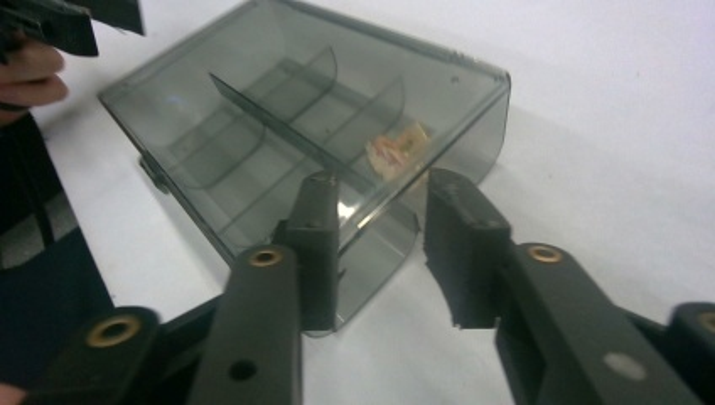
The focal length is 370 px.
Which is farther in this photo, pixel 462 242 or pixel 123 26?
pixel 123 26

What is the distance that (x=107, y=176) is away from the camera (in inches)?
9.67

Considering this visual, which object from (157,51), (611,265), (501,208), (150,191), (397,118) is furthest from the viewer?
(157,51)

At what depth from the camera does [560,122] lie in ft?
0.592

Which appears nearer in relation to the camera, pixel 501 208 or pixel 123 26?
pixel 501 208

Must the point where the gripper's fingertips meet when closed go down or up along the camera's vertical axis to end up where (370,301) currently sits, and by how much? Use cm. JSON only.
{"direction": "down", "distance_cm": 3.4}

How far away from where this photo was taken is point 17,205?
124.7 cm

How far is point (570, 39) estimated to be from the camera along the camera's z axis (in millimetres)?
211

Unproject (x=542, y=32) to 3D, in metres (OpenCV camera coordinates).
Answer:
(0.112, -0.102, 0.220)

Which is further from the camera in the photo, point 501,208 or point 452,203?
point 501,208

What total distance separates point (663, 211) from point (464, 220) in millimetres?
120

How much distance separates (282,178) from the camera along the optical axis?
0.202 m

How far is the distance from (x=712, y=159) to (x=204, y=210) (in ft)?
0.782

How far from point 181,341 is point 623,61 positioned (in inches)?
9.30

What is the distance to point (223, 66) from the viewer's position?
0.240 m

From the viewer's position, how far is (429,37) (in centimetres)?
24.5

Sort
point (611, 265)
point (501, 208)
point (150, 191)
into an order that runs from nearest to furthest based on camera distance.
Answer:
point (611, 265) → point (501, 208) → point (150, 191)

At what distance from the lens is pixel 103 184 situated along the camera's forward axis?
0.791 ft

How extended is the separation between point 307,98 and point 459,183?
0.166 m

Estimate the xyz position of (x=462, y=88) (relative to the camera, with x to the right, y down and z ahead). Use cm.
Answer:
(4.6, -4.9, 15.9)

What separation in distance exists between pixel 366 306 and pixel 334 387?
33mm

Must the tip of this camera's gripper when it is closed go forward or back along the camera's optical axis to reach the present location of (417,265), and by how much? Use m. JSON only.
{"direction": "forward", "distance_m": 0.044}

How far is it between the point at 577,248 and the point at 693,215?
0.148 feet

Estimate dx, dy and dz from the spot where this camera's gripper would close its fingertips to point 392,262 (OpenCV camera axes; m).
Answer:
(0.006, 0.019, 0.046)

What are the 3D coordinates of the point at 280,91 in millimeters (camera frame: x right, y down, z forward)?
(-51, -74, 248)

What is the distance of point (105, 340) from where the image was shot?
57 millimetres

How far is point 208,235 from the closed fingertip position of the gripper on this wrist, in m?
0.063
